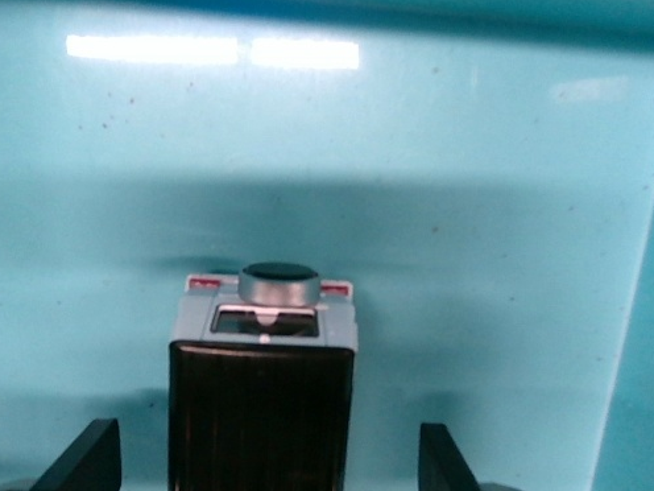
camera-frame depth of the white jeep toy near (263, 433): 11.7 cm
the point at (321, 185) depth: 16.0 cm
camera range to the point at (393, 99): 15.6 cm
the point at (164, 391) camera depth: 16.9 cm
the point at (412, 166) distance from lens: 16.1 cm
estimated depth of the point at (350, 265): 16.6 cm
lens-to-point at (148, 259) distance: 15.9 cm
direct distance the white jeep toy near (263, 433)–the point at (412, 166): 9.1 cm
